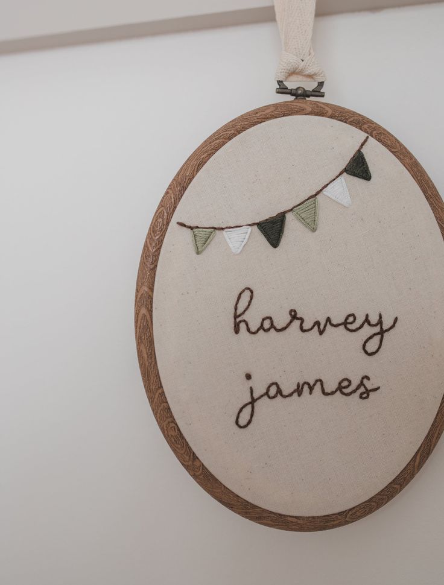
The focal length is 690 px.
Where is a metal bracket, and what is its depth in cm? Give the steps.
Location: (301, 91)
Opposite edges: (275, 89), (324, 92)
Span in pixels = sqrt((324 - 275)**2 + (92 - 89)**2) = 49 px
Physical span ~ 2.4 cm
Depth = focal length * physical span / span in pixels = 690 * 2.4 / 49 = 33.8 cm
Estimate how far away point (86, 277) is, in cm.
35.5
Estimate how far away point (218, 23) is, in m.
0.35
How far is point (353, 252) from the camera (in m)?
0.32
